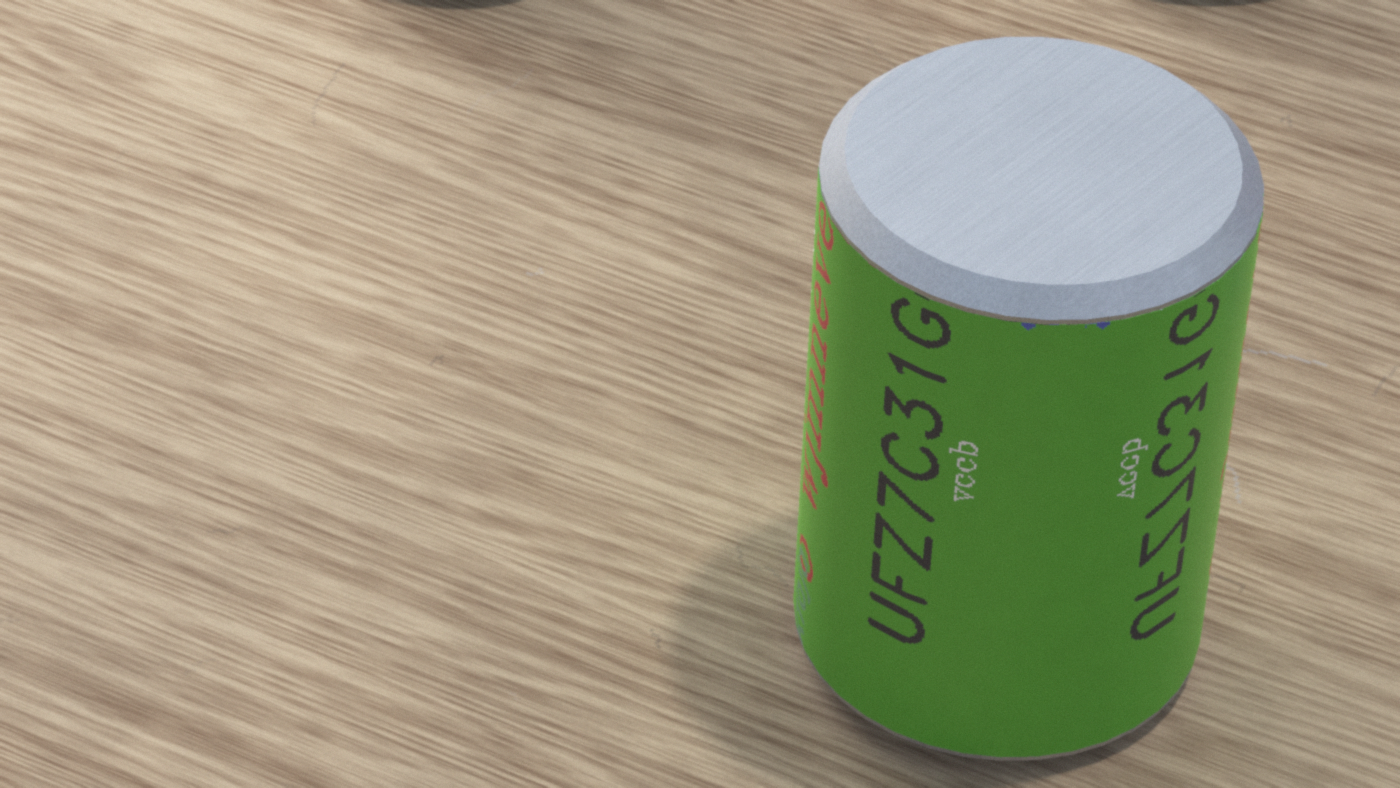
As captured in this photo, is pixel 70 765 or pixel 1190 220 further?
pixel 70 765

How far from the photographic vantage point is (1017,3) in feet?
3.038

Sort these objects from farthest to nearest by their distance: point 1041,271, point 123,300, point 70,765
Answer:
point 123,300 → point 70,765 → point 1041,271

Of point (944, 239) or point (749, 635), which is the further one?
point (749, 635)

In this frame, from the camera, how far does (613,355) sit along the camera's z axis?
836mm

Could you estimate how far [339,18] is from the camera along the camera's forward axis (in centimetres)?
91.5

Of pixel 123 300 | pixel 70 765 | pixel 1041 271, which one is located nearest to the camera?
pixel 1041 271

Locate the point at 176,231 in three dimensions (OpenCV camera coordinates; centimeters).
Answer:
(-10.5, -3.3, 86.1)

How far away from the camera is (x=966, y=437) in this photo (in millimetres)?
704

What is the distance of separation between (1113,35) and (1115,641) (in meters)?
0.217

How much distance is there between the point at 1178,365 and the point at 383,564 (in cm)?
16.8

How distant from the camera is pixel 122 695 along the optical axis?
2.505 feet

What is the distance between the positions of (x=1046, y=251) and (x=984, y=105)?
0.039m

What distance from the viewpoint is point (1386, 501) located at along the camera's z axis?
0.811 metres

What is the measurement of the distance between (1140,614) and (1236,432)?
9.6cm

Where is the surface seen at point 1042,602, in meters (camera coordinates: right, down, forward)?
(0.058, 0.035, 0.726)

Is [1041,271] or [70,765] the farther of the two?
[70,765]

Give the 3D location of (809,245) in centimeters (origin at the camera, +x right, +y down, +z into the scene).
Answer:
(2.2, -3.0, 86.3)

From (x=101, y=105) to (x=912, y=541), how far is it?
247 millimetres

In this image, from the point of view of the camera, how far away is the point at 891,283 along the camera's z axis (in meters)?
0.692

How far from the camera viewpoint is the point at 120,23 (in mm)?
912

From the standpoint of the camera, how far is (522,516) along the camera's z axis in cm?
80.1

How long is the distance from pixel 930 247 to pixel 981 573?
6.3 cm
